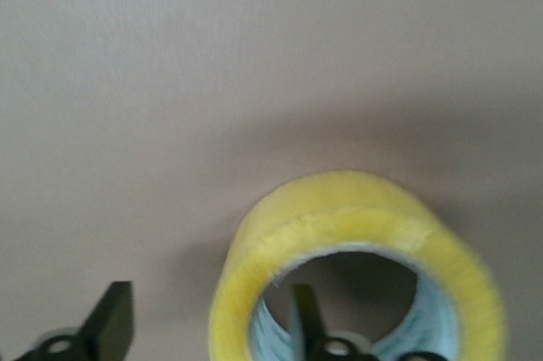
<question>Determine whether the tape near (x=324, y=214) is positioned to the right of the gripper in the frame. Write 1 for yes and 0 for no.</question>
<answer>1</answer>
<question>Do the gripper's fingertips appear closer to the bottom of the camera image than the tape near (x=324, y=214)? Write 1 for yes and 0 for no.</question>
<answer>1</answer>
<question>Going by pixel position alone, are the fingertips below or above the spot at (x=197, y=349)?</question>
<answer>above</answer>
